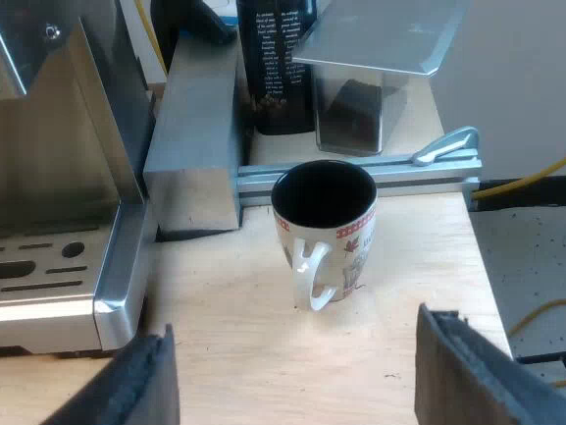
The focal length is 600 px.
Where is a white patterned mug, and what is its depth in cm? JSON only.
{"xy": [325, 231], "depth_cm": 43.6}
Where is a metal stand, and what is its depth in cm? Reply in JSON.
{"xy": [367, 69], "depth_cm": 54.9}
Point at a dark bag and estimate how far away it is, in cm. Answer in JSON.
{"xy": [276, 64], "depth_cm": 63.5}
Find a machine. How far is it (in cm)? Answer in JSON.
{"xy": [38, 147], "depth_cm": 51.8}
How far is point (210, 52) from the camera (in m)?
0.701
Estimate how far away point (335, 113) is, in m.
0.635
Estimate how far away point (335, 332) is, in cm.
49.2
